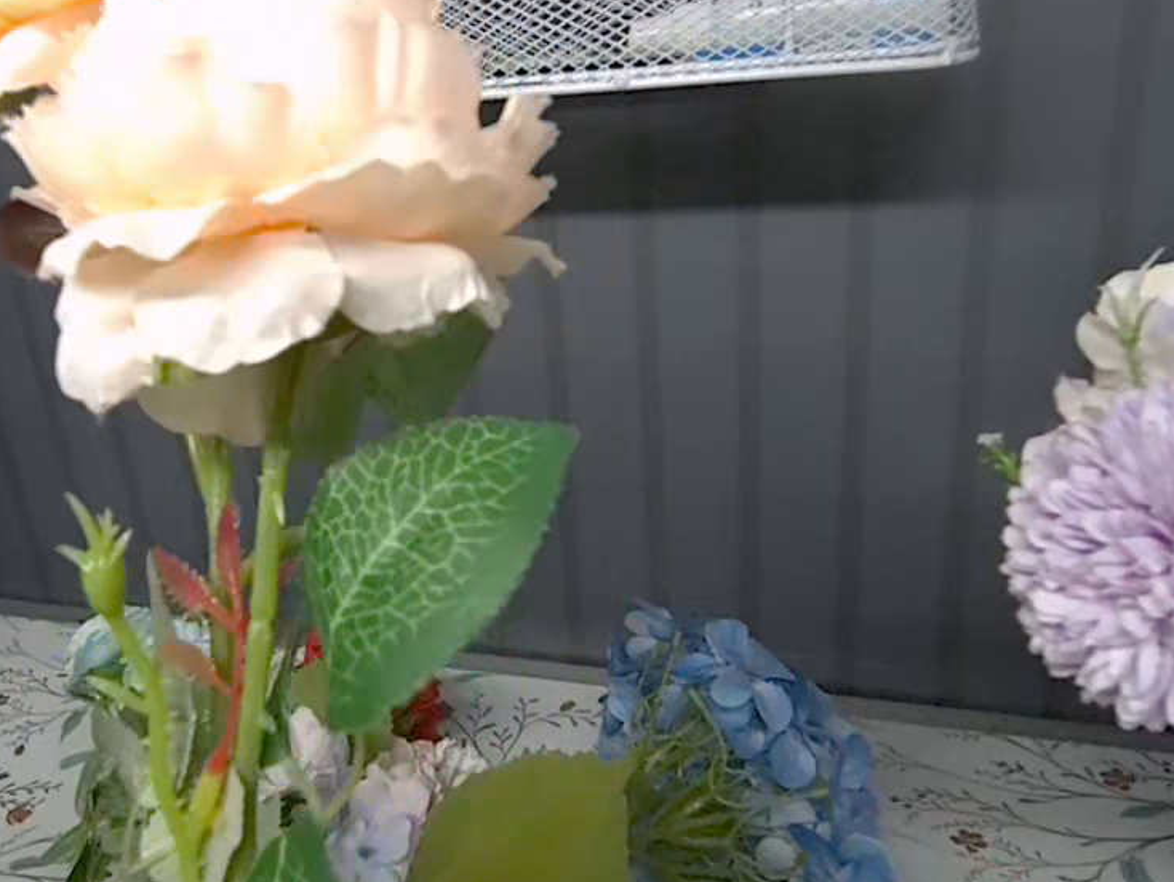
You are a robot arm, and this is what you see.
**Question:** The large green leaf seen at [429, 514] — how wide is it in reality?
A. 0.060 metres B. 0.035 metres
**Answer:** B.

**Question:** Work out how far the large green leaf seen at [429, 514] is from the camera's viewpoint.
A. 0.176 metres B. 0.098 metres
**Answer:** A.

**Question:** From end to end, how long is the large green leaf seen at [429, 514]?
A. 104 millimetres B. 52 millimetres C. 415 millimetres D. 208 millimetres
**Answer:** B.

